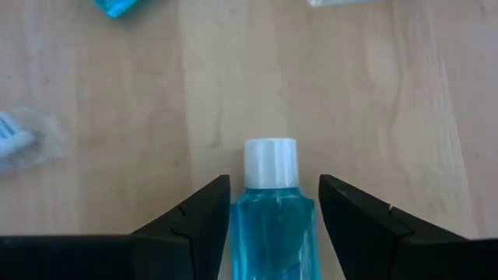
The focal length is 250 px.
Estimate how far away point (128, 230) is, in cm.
10.5
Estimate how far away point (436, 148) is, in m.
0.128
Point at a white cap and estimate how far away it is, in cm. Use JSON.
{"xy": [271, 164], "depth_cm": 9.5}
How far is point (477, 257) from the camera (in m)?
0.040
